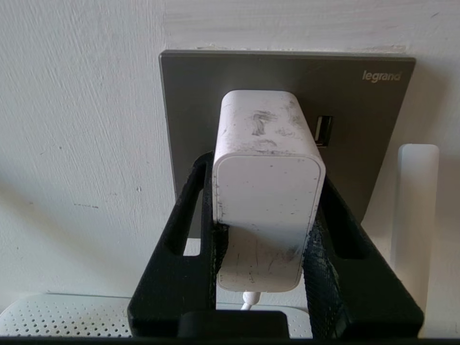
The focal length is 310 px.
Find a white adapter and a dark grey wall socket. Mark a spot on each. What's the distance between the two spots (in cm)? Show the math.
White adapter: pixel (269, 169), depth ≈ 8.6 cm
Dark grey wall socket: pixel (348, 87), depth ≈ 11.2 cm
Gap in the image plane ≈ 4.4 cm
Depth gap = 11.2 - 8.6 = 2.6 cm
Straight-line distance = √(gap in the image plane² + depth gap²) = √(4.4² + 2.6²) = 5.1 cm
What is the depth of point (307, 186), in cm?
8.8
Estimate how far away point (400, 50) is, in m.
0.111
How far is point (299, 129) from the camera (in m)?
0.095
